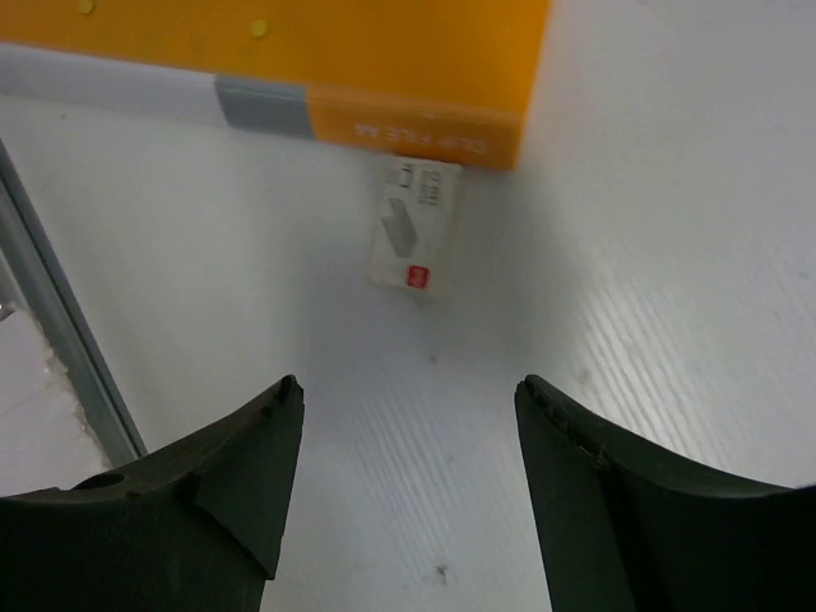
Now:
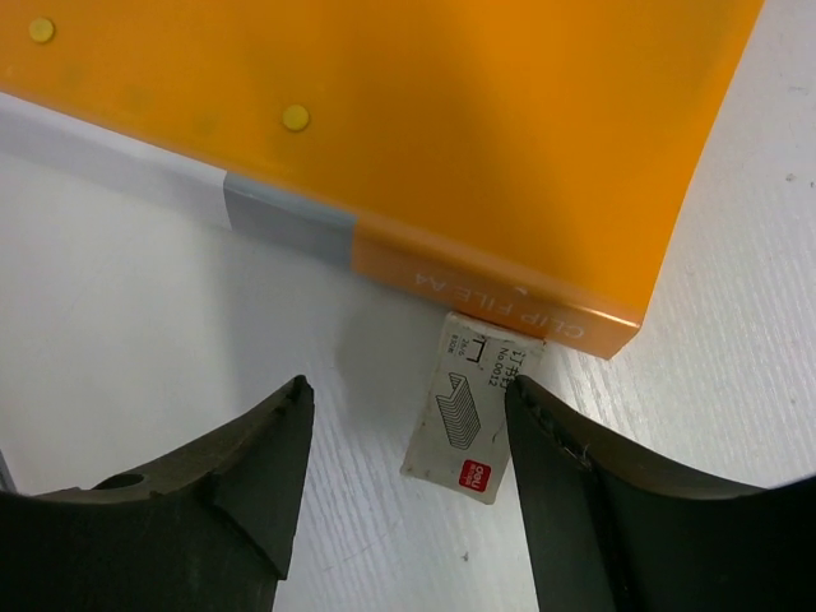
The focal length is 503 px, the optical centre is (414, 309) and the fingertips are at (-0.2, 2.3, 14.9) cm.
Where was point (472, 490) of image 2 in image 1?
[416, 288]
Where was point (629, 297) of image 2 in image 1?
[512, 104]
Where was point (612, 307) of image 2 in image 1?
[499, 116]
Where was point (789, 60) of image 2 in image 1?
out of view
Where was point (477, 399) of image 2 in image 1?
[411, 215]
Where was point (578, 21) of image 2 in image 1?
out of view
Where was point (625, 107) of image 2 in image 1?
out of view
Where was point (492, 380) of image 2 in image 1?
[420, 199]
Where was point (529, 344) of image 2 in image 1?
[447, 167]
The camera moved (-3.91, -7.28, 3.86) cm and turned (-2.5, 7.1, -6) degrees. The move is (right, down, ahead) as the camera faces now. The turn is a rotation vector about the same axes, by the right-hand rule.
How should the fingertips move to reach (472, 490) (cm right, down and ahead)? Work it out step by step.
Same point in image 1: (416, 288)
Lens distortion: small
Corrected for the turn = (416, 288) rotated by (2.5, -7.1, 6) degrees = (357, 263)
Parallax in y = 263 - 490 = -227 px
Pixels from centre = 263 - 309 = -46 px
Depth = (focal length * move down - pixels from centre * move ahead) / parallax = (503 * (-7.28) - (-46) * 3.86) / (-227) = (-3661.84 - (-177.56)) / (-227) = -3484.28 / (-227) = 15.3 cm
Right of the camera = (x - centre x) * depth / focal length = (472 - 414) * 15.3 / 503 = 1.8 cm
Down from the camera = (y - centre y) * depth / focal length = (490 - 309) * 15.3 / 503 = 5.5 cm
From the fingertips = (right, down, depth) - fingertips = (1.8, 5.5, 15.3) - (-0.2, 2.3, 14.9) = (2.0, 3.2, 0.4) cm
Is that point where the fingertips would close? no
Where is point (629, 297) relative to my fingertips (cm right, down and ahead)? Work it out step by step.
Same point in image 1: (512, 104)
Lens distortion: small
Corrected for the turn = (512, 104) rotated by (2.5, -7.1, 6) degrees = (472, 90)
Parallax in y = 90 - 297 = -207 px
Pixels from centre = 90 - 309 = -219 px
Depth = (focal length * move down - pixels from centre * move ahead) / parallax = (503 * (-7.28) - (-219) * 3.86) / (-207) = (-3661.84 - (-845.34)) / (-207) = -2816.5 / (-207) = 13.6 cm
Right of the camera = (x - centre x) * depth / focal length = (629 - 414) * 13.6 / 503 = 5.8 cm
Down from the camera = (y - centre y) * depth / focal length = (297 - 309) * 13.6 / 503 = -0.3 cm
From the fingertips = (right, down, depth) - fingertips = (5.8, -0.3, 13.6) - (-0.2, 2.3, 14.9) = (6.0, -2.6, -1.3) cm
Is that point where the fingertips would close? no
